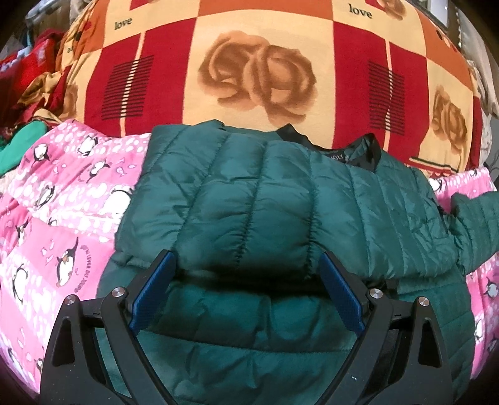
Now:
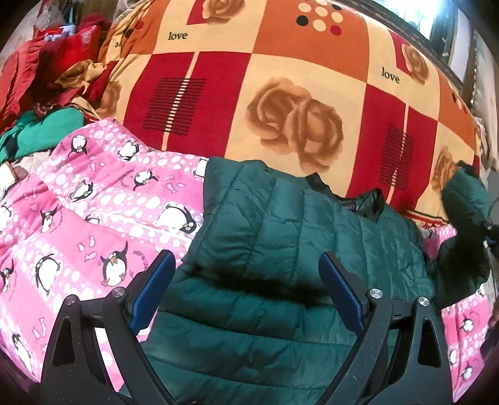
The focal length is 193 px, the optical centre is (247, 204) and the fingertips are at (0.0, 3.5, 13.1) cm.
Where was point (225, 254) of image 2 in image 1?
[148, 233]
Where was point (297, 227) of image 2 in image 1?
[252, 186]
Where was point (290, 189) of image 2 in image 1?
[245, 141]
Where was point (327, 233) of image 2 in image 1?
[299, 189]
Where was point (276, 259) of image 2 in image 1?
[214, 232]
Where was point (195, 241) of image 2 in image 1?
[121, 223]
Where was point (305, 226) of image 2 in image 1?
[264, 183]
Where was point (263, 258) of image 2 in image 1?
[198, 233]
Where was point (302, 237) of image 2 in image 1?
[259, 198]
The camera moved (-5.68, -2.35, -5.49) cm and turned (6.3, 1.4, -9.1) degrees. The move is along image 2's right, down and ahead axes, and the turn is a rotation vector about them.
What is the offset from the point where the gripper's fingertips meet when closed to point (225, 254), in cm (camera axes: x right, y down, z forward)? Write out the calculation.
In image 1: (148, 233)
Lens distortion: too large to triangulate
Depth: about 17.7 cm
Right of the camera = (x - centre x) * depth / focal length = (225 - 247) * 17.7 / 193 = -2.0 cm
Down from the camera = (y - centre y) * depth / focal length = (254 - 204) * 17.7 / 193 = 4.6 cm
From the fingertips = (right, down, depth) - fingertips = (-2.0, 4.6, 17.7) - (0.0, 3.5, 13.1) = (-2.0, 1.1, 4.6) cm
Would closing now pinch that exact spot? no
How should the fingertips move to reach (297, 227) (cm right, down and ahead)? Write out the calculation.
In image 1: (252, 186)
Lens distortion: small
With the camera's turn undone = (252, 186) rotated by (-6.3, -1.4, 9.1) degrees = (248, 208)
Disparity in x = 248 - 297 = -49 px
Pixels from centre = 248 - 247 = 1 px
Depth = (focal length * move right - pixels from centre * move ahead) / disparity = (193 * (-5.68) - 1 * (-5.49)) / (-49) = (-1096.24 - (-5.49)) / (-49) = -1090.75 / (-49) = 22.3 cm
Right of the camera: about 6.0 cm
Down from the camera: about 2.7 cm
From the fingertips = (right, down, depth) - fingertips = (6.0, 2.7, 22.3) - (0.0, 3.5, 13.1) = (6.0, -0.8, 9.2) cm
Would closing now pinch that exact spot? no
